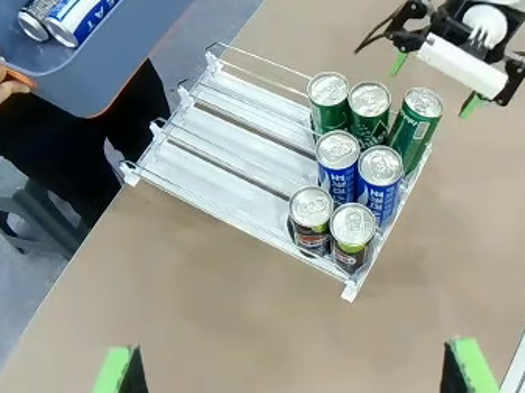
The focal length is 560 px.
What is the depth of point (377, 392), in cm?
65.4
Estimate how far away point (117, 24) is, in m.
0.563
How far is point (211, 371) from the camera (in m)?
0.682
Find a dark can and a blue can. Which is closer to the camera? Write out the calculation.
Dark can: at (419, 119), depth ≈ 65.3 cm
Blue can: at (72, 19), depth ≈ 58.8 cm
Depths: 58.8 < 65.3
Closer: blue can
